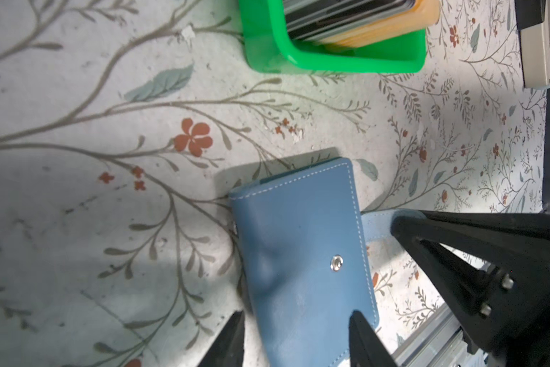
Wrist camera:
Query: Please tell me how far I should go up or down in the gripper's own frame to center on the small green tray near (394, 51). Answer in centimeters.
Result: up by 9.1
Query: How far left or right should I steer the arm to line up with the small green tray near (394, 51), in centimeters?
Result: right by 5.7
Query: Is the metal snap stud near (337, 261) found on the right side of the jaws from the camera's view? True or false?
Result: true
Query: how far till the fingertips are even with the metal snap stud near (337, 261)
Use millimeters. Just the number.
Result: 42
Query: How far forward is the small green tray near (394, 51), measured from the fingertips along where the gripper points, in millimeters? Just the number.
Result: 89
